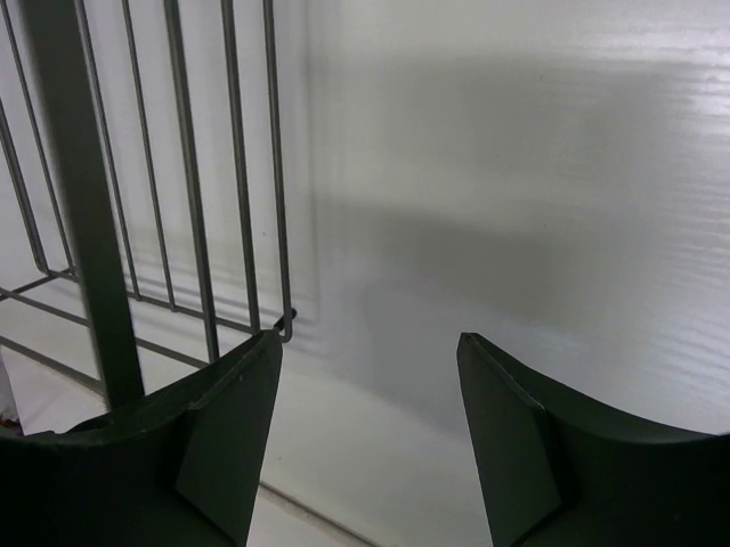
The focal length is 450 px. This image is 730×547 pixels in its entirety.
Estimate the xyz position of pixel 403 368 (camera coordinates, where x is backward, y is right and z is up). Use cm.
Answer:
(-20.0, 1.3, -4.0)

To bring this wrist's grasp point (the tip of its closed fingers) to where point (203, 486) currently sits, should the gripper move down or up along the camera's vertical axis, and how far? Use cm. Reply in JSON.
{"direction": "down", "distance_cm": 1.8}

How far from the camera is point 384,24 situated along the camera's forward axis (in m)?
0.158

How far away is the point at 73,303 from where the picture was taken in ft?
1.066

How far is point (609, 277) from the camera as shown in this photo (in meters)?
0.148

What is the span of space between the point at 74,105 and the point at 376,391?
6.47 inches

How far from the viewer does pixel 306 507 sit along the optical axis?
0.267 meters

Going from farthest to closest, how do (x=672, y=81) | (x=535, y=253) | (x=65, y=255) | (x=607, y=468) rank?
(x=65, y=255), (x=535, y=253), (x=672, y=81), (x=607, y=468)

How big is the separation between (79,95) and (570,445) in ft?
0.351

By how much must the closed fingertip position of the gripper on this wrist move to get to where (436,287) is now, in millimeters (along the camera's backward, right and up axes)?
(-31, 28, 18)

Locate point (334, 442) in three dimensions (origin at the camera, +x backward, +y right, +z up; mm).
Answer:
(-237, -20, -87)

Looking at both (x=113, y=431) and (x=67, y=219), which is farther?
(x=67, y=219)

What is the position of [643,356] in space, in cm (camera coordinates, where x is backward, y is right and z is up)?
(-15.0, 9.1, -2.6)

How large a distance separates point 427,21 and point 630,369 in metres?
0.138

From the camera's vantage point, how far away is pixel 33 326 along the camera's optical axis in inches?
14.47

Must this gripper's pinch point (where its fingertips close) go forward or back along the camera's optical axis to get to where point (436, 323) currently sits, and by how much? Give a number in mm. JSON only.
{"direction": "forward", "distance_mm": 36}

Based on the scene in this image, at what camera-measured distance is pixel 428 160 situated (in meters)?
0.166

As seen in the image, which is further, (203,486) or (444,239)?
(444,239)

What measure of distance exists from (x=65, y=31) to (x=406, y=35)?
10.9 cm

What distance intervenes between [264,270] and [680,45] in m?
0.181

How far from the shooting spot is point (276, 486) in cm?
27.4

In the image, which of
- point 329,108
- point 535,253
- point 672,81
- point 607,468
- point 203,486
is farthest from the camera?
point 329,108

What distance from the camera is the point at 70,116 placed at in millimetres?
85

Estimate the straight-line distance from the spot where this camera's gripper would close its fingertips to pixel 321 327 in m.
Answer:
0.071

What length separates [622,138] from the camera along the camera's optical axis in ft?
0.442

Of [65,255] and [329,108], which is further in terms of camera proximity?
[65,255]
